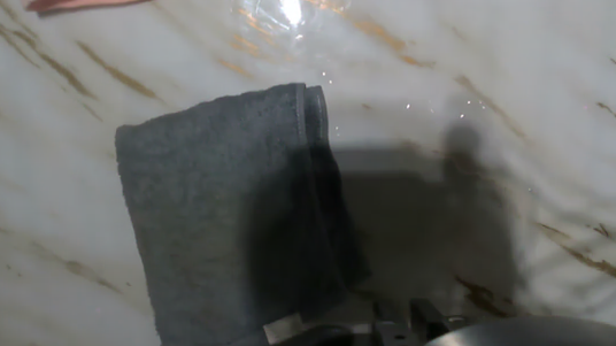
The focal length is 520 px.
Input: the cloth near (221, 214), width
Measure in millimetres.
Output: That'd be about 162 millimetres.
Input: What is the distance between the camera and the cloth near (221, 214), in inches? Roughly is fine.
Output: Maybe 15 inches.
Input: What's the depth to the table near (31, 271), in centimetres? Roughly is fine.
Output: Roughly 43 centimetres.
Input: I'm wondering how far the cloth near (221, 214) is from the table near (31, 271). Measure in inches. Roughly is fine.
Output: It's about 7 inches.
